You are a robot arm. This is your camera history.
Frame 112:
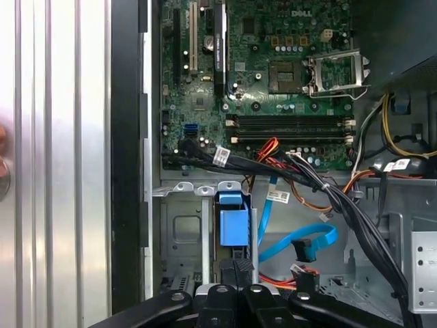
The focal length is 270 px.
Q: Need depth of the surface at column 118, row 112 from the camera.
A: Approximately 18.4 centimetres.
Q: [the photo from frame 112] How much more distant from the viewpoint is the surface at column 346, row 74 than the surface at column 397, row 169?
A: Roughly 8.5 centimetres.
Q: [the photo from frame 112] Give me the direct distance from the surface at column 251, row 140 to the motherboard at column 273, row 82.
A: Around 8.6 centimetres.
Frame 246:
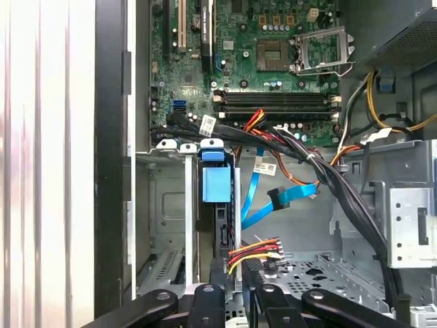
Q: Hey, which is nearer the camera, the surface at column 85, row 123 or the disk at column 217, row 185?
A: The disk at column 217, row 185 is closer to the camera.
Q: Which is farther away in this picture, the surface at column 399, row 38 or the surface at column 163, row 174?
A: the surface at column 163, row 174
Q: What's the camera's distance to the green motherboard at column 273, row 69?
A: 34.9 centimetres or so.
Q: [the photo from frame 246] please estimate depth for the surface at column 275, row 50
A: Around 35.0 centimetres.
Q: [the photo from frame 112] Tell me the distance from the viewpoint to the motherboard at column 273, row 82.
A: Estimated at 34.4 centimetres.
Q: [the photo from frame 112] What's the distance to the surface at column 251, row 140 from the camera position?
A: About 31.9 centimetres.
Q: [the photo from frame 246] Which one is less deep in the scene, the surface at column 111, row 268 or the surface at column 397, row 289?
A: The nearer one is the surface at column 111, row 268.
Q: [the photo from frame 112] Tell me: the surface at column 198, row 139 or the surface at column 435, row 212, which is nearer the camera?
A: The surface at column 435, row 212 is nearer.
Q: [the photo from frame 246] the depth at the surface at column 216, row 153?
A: Its depth is about 19.9 centimetres.
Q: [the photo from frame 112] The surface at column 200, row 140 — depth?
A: Depth: 33.4 centimetres.
